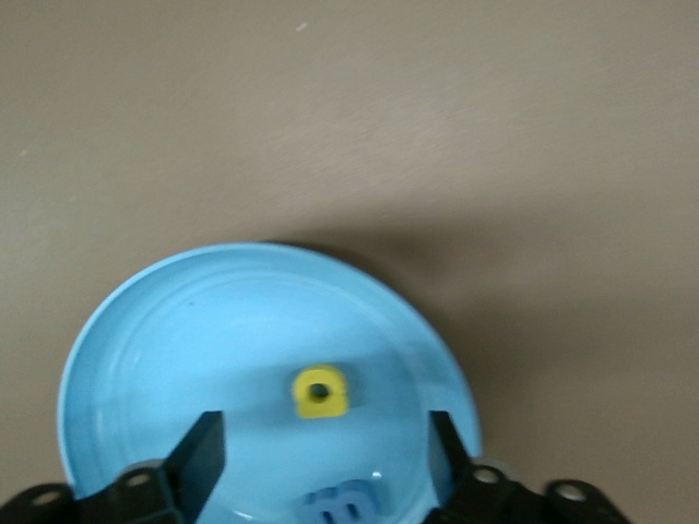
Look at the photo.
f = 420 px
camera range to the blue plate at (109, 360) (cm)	20.6
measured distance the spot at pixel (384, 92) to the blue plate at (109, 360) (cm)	18.3
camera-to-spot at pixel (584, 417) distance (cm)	20.7
